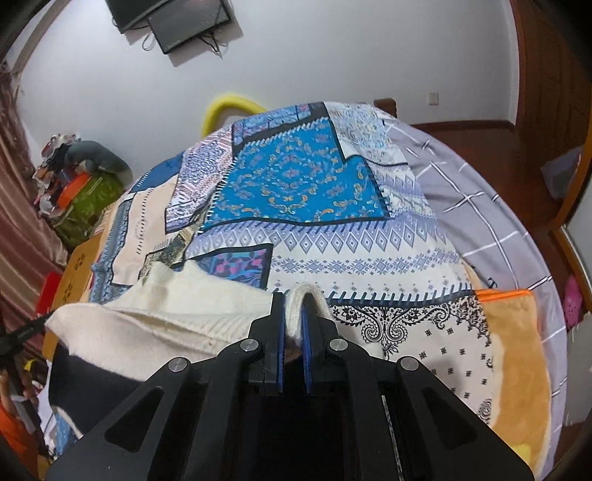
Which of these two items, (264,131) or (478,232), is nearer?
(478,232)

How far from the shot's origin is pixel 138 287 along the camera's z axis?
0.250 metres

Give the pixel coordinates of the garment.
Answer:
(167, 325)

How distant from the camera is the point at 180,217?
44.2 centimetres

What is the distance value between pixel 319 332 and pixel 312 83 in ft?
4.327

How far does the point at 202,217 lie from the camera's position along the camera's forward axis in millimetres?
358

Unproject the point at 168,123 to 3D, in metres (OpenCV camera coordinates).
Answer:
(-0.738, -0.744, 1.110)

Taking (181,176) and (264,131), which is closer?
(264,131)

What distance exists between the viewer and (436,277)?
20.1 centimetres

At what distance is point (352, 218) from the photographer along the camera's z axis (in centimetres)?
27.3

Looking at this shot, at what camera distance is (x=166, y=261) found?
34.6cm

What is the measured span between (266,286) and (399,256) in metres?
0.147

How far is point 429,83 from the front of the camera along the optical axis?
948 mm

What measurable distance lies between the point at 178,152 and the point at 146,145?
247 mm

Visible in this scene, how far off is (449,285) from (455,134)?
5.196 ft

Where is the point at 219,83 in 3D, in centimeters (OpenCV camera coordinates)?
(-38.2, -88.6, 97.7)

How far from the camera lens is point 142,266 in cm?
43.7
